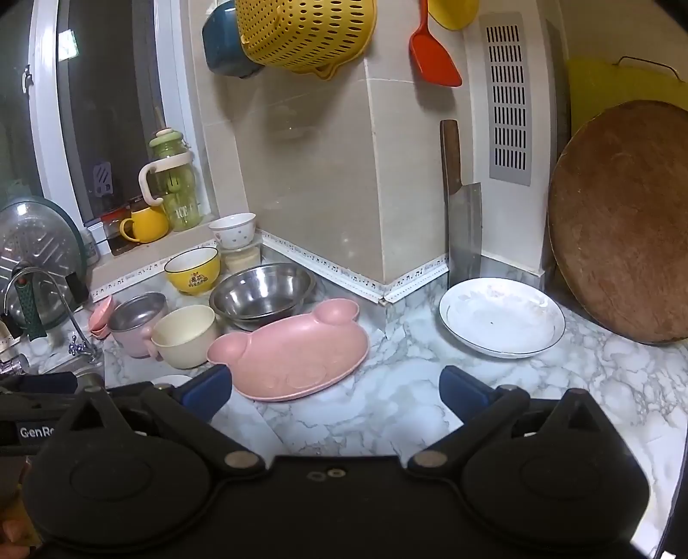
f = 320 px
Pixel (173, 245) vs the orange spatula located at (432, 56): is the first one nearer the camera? no
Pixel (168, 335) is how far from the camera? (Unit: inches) About 19.2 inches from the camera.
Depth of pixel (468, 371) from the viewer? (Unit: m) The depth is 0.390 meters.
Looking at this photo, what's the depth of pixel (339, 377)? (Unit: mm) 374 millimeters.
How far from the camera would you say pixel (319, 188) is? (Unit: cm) I'd say 49.3 centimeters.
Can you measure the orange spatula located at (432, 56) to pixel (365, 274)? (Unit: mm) Straight line: 341 millimeters.
